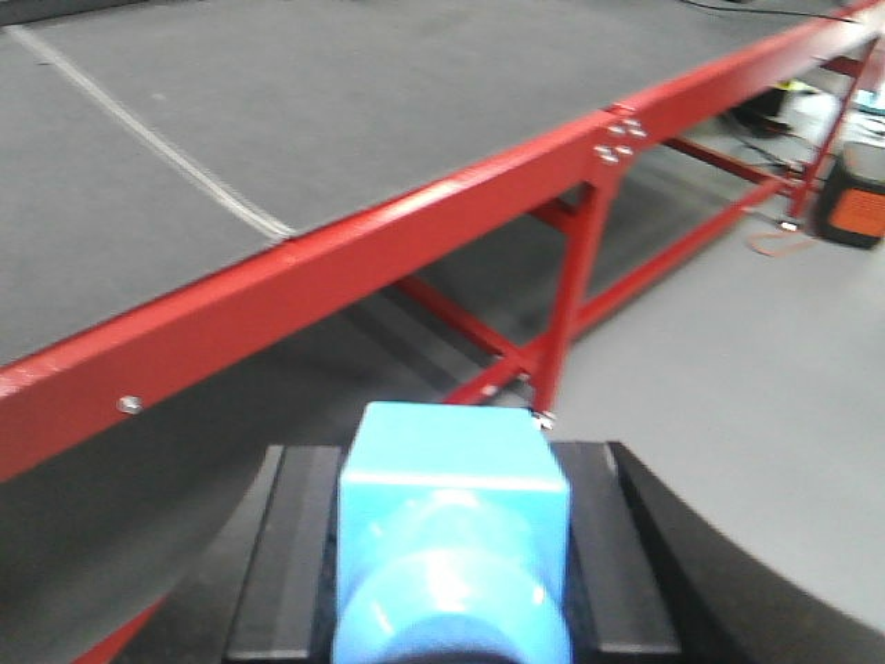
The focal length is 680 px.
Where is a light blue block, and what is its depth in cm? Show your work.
Position in the image: (452, 497)
Edge pixels: (339, 533), (567, 533)
Size in the image = 567 - 339 = 228 px
Physical size ≈ 3.1 cm
Depth = focal length * physical size / size in the image = 680 * 3.1 / 228 = 9.2 cm
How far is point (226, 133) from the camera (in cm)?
96.7
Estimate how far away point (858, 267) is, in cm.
215.2
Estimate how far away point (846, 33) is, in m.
1.723
